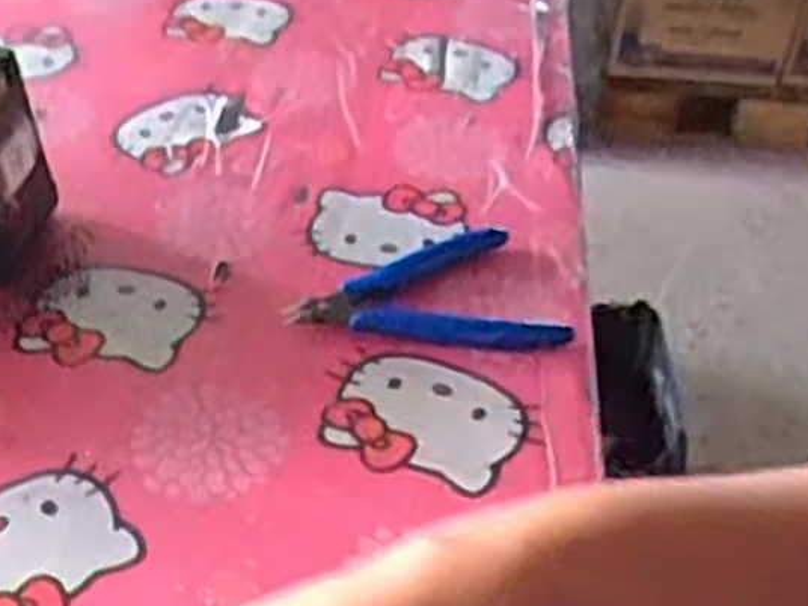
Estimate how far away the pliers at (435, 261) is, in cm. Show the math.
Edges: (293, 313), (574, 331)
Physical span across the view ~ 13.2 cm
Apparent span = sqrt((574 - 293)**2 + (331 - 313)**2) = 282 px
Focal length ~ 1200 px
Depth = focal length * physical span / apparent span = 1200 * 13.2 / 282 = 56.2 cm
